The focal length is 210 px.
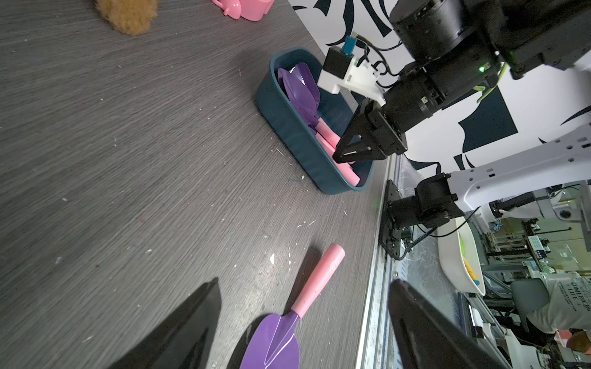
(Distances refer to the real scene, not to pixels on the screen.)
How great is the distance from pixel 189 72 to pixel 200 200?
164mm

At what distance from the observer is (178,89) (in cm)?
25.3

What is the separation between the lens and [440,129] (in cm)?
64.4

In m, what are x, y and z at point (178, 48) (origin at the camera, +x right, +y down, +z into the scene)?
(-0.161, -0.160, 0.273)

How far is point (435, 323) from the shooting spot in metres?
0.062

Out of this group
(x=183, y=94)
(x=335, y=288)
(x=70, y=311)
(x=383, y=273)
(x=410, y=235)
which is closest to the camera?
(x=70, y=311)

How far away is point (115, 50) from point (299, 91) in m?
0.249

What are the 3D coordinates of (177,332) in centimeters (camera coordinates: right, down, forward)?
(-4.4, 5.2, 7.4)

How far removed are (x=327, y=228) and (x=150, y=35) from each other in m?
0.348

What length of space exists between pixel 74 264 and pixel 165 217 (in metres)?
0.064

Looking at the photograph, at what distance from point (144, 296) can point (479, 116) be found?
0.801 m

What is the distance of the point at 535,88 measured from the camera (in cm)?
50.8

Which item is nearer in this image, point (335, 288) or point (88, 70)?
point (88, 70)

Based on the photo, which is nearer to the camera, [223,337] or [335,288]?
[223,337]

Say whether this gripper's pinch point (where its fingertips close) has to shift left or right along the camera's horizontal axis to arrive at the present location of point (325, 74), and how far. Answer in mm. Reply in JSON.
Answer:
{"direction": "right", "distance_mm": 32}

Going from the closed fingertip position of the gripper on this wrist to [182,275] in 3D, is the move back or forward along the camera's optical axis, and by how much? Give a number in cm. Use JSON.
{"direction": "forward", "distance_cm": 9.8}

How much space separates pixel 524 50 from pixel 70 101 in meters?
0.402

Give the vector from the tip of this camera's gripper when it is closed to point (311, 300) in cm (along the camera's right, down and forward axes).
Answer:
(1.4, 9.3, 16.2)

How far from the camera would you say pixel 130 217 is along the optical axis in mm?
182

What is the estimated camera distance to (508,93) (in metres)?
0.534

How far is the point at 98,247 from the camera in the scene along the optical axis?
0.163 m

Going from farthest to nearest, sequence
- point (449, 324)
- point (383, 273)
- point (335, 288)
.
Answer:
point (383, 273) > point (335, 288) > point (449, 324)

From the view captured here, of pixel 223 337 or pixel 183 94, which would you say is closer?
pixel 223 337

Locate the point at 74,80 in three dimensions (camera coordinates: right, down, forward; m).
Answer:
(-0.206, -0.083, 0.188)

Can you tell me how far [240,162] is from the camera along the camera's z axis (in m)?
0.277

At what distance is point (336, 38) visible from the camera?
2.059 ft

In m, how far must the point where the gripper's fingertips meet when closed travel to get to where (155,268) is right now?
0.158
